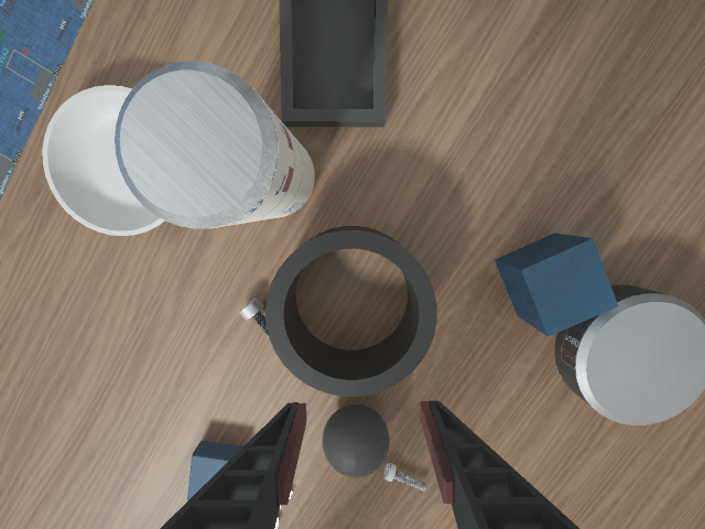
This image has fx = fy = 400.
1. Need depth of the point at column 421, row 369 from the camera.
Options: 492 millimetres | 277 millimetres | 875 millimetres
277 millimetres
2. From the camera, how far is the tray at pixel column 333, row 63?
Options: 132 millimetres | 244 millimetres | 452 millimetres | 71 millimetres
244 millimetres
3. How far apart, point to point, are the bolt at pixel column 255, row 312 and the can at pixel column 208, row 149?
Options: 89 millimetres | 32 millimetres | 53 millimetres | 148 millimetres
148 millimetres
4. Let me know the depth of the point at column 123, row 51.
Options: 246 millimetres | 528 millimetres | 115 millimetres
246 millimetres
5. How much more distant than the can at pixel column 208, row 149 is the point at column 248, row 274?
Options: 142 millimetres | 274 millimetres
142 millimetres
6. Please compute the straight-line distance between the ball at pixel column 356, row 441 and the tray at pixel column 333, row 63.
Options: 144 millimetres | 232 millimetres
232 millimetres
